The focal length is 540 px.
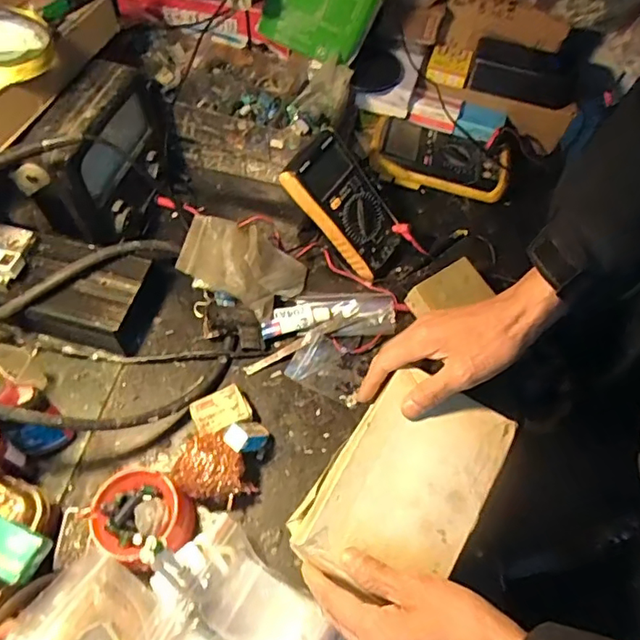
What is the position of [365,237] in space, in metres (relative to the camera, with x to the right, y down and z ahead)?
(0.054, -0.099, 0.638)

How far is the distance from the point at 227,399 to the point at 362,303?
0.193 metres

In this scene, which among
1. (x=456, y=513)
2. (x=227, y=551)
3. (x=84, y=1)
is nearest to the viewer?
(x=456, y=513)

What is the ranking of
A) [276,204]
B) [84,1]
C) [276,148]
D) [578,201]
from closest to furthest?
[578,201] < [84,1] < [276,148] < [276,204]

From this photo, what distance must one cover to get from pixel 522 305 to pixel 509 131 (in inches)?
15.81

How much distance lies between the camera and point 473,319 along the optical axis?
0.452 meters

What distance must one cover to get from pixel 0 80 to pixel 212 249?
0.243 metres

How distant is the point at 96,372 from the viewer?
593mm

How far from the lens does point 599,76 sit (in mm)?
813

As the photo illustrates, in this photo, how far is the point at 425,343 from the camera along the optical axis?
18.23 inches

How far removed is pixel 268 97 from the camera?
0.674 meters

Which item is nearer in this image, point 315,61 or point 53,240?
point 53,240

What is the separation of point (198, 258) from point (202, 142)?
0.706 feet

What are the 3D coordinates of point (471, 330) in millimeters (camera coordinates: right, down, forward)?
(126, 9, 447)

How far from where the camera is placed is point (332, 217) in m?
0.612

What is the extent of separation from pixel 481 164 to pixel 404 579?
537 millimetres

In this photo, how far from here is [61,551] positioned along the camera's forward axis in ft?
1.619

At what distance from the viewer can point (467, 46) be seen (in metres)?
0.737

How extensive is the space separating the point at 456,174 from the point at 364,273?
199 mm

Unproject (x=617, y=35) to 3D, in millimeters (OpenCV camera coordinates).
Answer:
(335, -320, 600)

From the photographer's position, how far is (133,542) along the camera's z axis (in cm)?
48.2

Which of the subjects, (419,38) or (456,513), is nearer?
(456,513)

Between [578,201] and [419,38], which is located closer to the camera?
[578,201]
